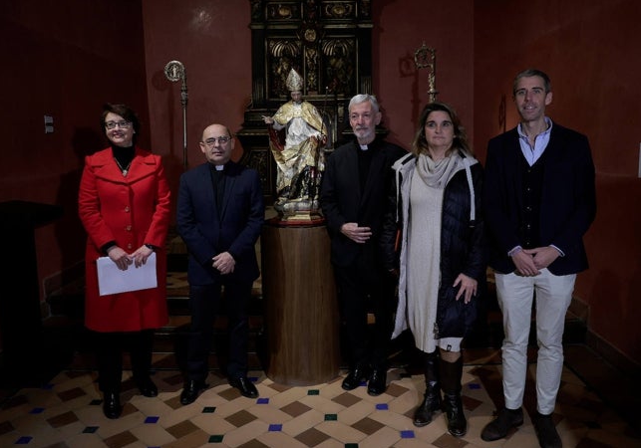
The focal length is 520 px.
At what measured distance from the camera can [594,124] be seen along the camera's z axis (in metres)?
3.51

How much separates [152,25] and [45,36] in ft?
7.64

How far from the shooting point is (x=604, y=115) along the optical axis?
3.39m

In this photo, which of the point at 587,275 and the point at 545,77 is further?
the point at 587,275

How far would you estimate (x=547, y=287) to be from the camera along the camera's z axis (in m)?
2.35

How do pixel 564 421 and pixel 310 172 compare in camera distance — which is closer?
pixel 564 421

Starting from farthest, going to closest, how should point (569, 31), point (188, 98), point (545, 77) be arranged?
point (188, 98) → point (569, 31) → point (545, 77)

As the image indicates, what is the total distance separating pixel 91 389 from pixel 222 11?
4727 millimetres

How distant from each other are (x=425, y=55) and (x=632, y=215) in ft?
11.5

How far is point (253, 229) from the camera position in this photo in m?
2.98

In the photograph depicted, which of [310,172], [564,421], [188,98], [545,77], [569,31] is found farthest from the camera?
[188,98]

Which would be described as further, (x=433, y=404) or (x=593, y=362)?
(x=593, y=362)

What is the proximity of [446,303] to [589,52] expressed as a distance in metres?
2.25

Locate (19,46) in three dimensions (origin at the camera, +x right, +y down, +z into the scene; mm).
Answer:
(-2188, -1293, 3788)

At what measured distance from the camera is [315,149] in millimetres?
3229

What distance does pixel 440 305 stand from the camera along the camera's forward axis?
250 cm

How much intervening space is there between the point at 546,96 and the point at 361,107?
3.05ft

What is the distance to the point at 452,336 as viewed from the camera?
2.50 meters

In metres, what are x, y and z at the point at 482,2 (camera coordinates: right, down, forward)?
(1.83, -2.50, 5.88)

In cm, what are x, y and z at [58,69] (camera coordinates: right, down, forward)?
(-218, -129, 434)

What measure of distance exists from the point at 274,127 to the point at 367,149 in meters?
0.65

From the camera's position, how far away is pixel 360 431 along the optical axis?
270cm

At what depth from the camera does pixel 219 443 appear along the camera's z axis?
2.62 meters
